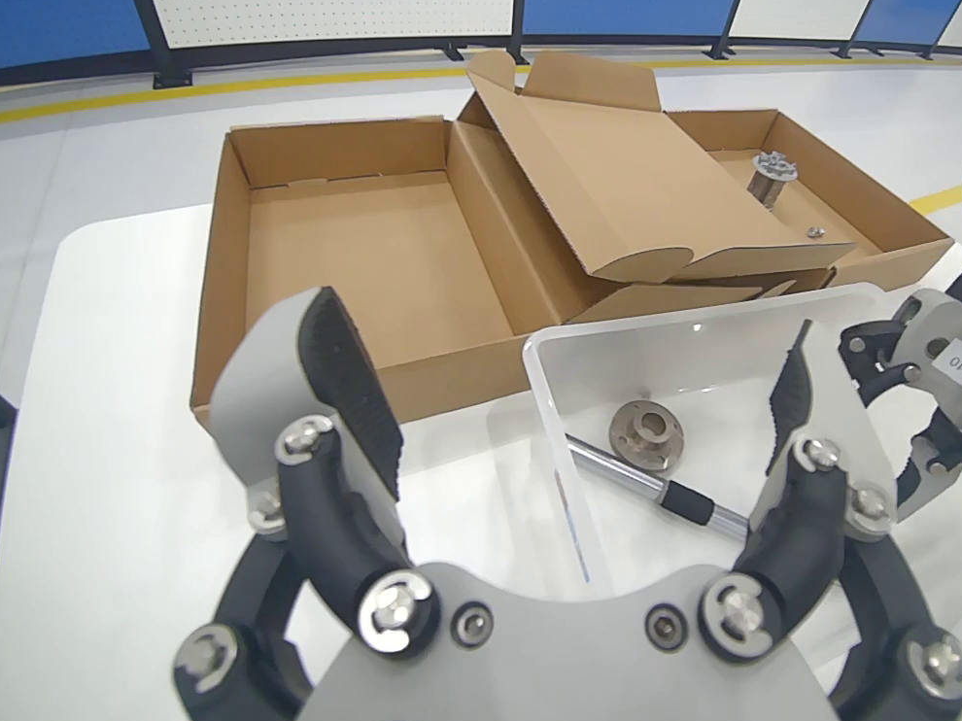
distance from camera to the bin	30.5 cm
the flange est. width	5.7 cm
